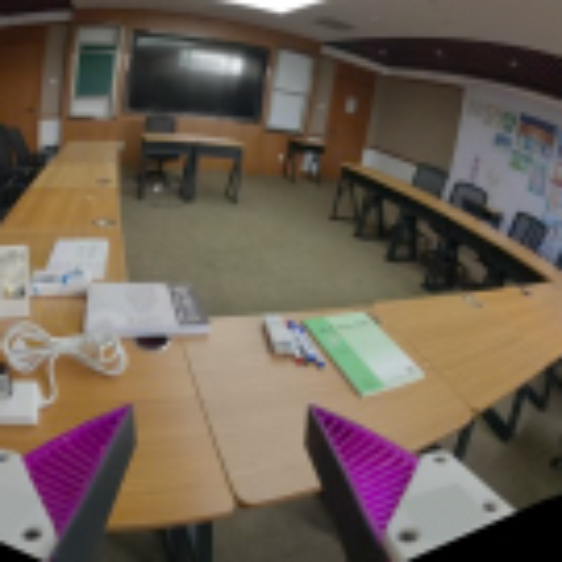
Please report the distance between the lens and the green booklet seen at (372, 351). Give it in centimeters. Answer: 87 cm or so.
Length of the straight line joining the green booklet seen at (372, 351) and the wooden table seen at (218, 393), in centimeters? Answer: 40 cm
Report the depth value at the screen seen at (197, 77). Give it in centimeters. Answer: It's 507 cm away.
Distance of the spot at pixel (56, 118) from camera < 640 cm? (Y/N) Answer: Y.
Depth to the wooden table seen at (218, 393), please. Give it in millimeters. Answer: Roughly 655 mm from the viewpoint.
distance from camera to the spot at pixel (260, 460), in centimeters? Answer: It's 54 cm away.
